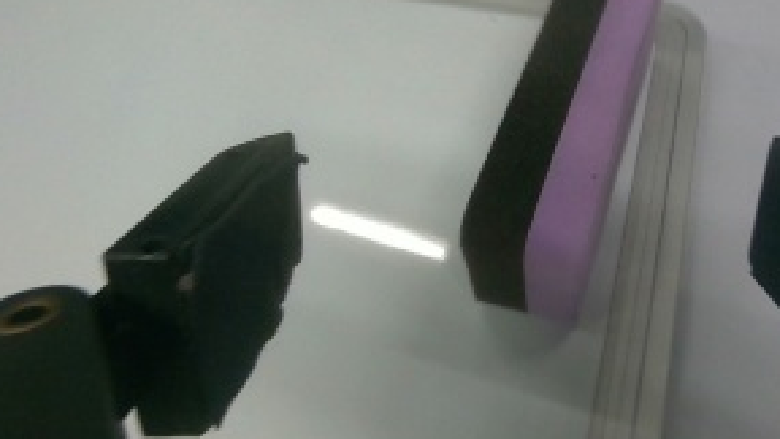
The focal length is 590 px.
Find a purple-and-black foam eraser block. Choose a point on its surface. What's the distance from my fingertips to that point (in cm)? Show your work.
Where the fingertips would meet: pixel (514, 172), depth ~ 11.2 cm
Purple-and-black foam eraser block: pixel (543, 191), depth ~ 13.4 cm
Forward = object depth - fingertip depth = 13.4 - 11.2 = 2.2 cm
Right of the fingertips ~ 0.8 cm
Down from the fingertips ~ 0.6 cm
Straight-line distance = sqrt(forward**2 + right**2 + down**2) = sqrt(2.2**2 + 0.8**2 + 0.6**2) = 2.4 cm
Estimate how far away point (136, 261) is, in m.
0.062
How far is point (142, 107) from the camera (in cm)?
22.8
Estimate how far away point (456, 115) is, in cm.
21.0
